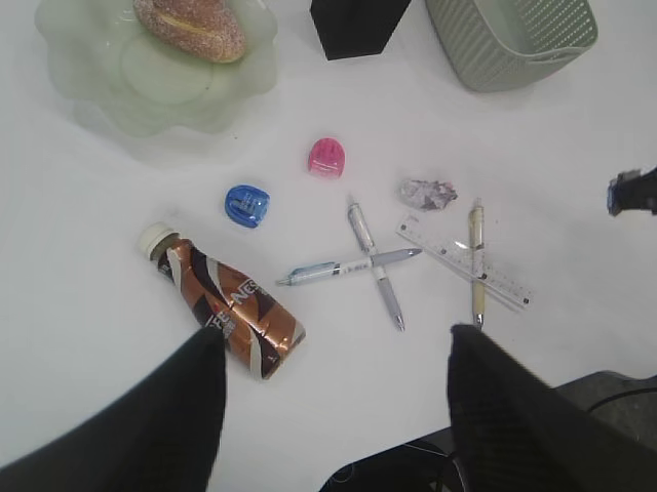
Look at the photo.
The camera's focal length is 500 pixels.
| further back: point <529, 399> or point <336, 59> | point <336, 59> |
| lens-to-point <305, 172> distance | 53 centimeters |
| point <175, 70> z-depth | 53 centimeters |
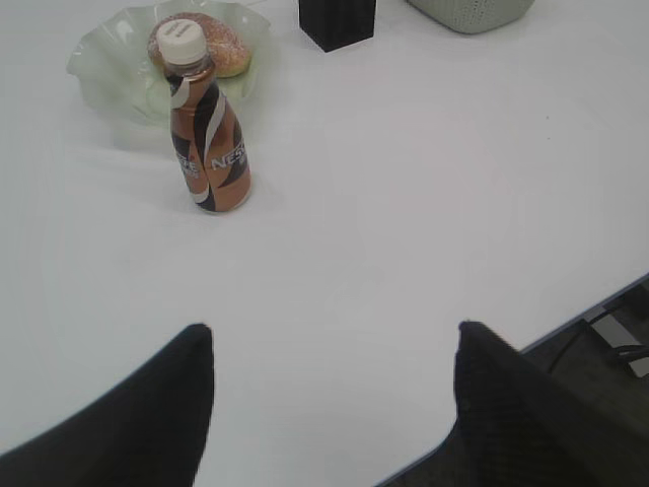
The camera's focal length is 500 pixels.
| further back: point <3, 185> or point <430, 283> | point <3, 185> |
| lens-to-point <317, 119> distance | 54 centimeters |
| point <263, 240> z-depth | 44 centimeters |
